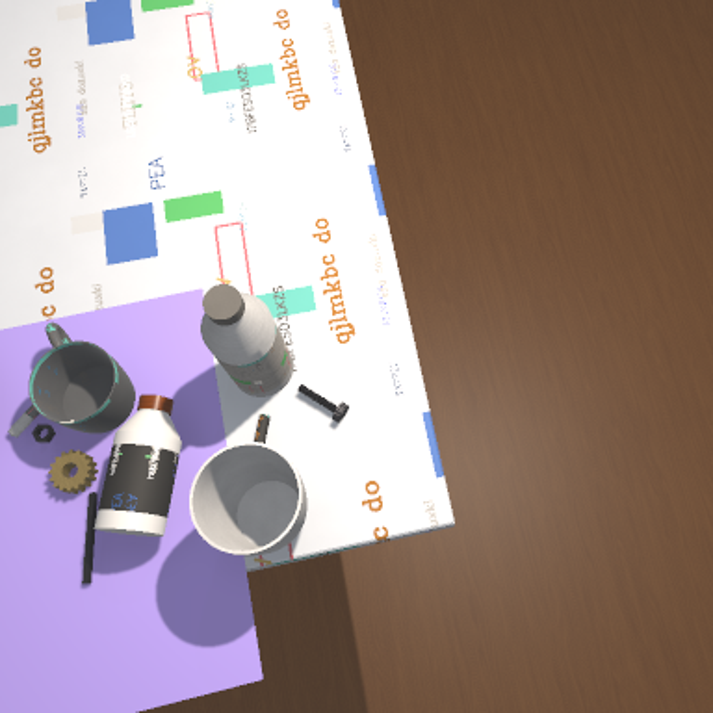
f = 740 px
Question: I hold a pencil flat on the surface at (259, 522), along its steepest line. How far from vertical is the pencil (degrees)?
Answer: 90

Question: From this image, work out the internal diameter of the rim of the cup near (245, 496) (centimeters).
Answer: 8.3

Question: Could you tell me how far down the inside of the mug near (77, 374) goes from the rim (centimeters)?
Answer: 5.7

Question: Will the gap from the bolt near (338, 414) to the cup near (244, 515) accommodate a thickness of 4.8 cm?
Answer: Yes

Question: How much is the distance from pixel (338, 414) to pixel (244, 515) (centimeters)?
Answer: 12.4

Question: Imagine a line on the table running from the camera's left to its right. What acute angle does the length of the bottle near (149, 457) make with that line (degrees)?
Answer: 84

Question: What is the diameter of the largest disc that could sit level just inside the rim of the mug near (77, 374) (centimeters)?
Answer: 7.3

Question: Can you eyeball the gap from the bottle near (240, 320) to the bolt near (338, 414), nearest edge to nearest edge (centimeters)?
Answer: 1.5

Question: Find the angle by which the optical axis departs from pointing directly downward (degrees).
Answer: 20

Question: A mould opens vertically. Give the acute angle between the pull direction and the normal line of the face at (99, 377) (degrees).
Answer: 1

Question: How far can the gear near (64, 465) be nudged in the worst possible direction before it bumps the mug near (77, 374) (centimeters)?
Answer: 1.7

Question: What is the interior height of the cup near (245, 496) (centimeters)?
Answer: 10.2

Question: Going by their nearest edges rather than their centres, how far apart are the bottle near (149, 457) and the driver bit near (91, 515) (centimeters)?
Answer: 1.9

